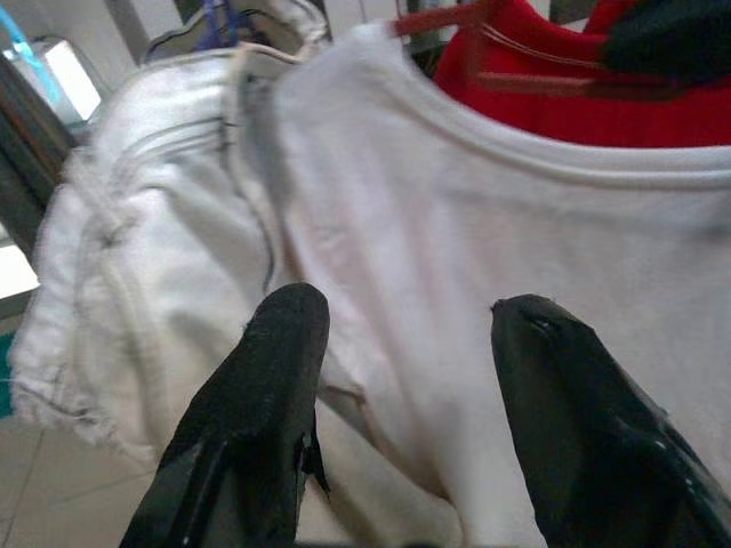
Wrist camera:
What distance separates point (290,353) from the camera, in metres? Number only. 0.072
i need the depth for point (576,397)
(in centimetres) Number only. 6.6
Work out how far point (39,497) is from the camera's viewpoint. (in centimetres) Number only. 86.0
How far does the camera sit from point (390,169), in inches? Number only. 9.5
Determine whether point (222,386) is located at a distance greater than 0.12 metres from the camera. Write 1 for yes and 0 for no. 0
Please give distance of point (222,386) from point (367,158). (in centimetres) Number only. 19.5
